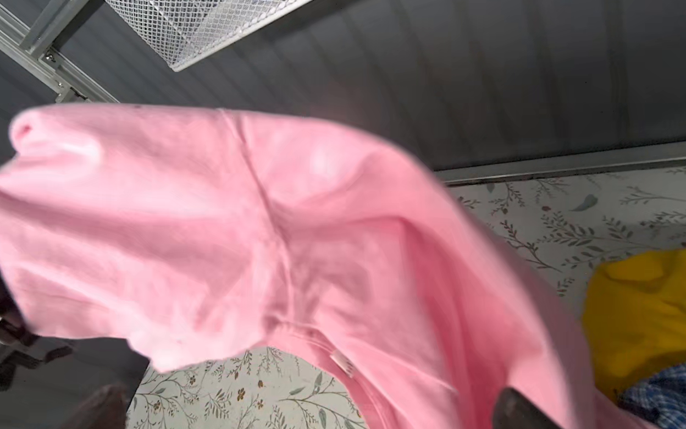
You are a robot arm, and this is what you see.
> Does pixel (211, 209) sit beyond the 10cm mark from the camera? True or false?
true
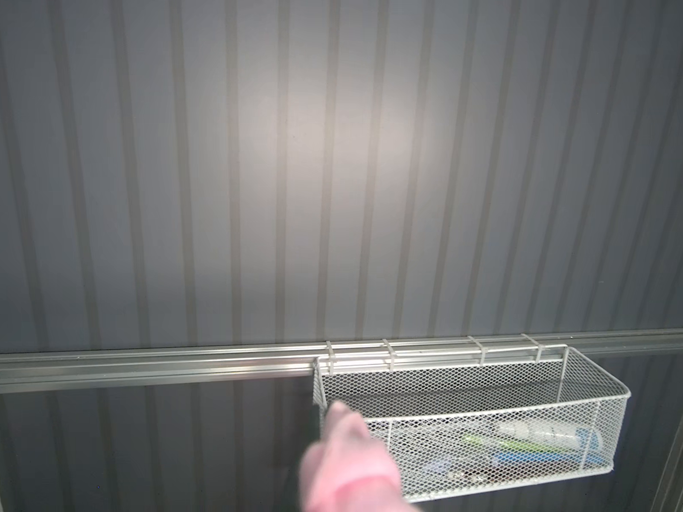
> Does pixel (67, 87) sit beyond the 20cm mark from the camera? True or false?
true
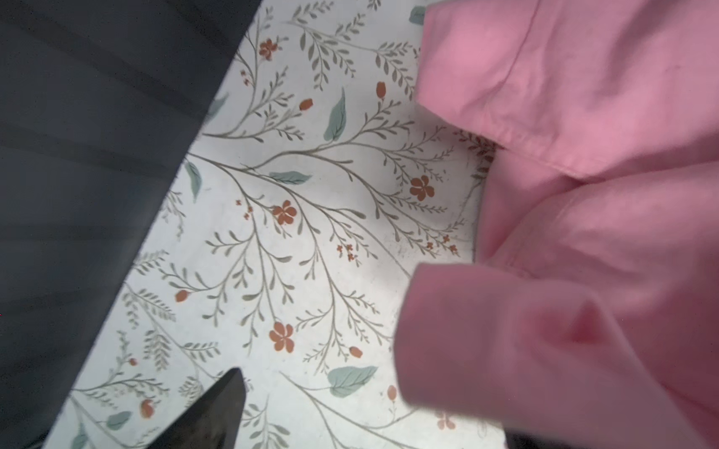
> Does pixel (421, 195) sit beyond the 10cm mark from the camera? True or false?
true
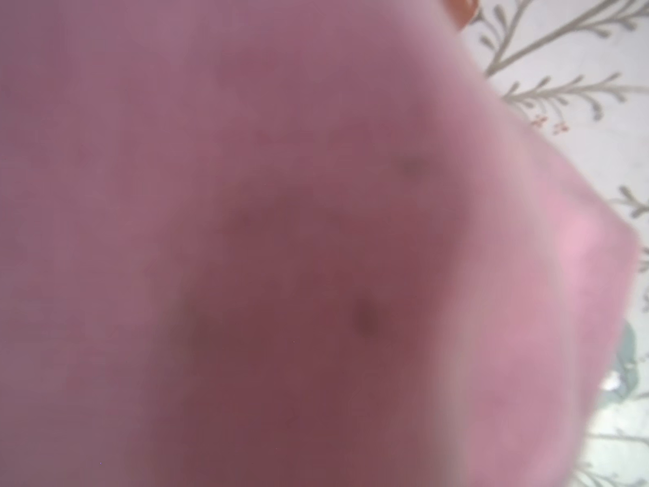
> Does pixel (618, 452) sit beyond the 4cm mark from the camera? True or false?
true
